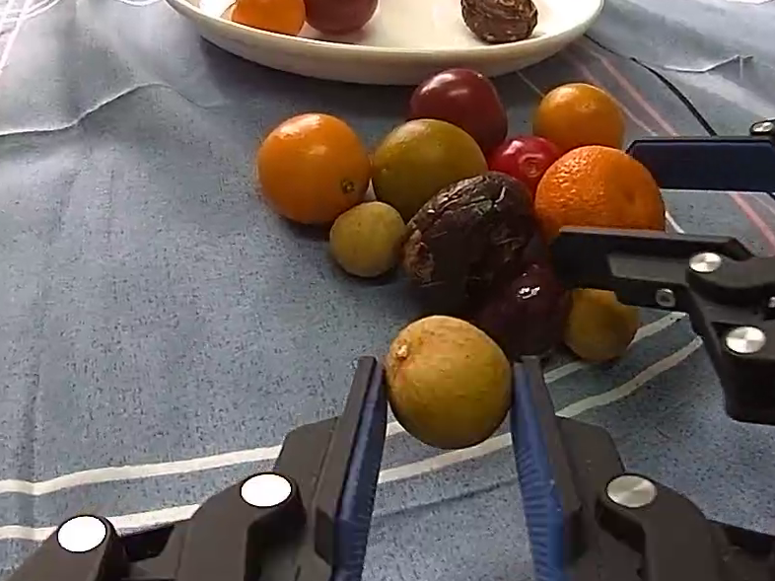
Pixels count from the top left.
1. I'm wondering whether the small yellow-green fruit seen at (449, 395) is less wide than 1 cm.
nope
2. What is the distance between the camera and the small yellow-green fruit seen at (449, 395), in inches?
Its depth is about 4.2 in.
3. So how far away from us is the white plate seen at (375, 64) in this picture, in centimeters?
I'd say 24.2 cm.
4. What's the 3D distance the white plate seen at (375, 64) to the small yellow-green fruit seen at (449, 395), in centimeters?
Best guess: 16.9 cm.
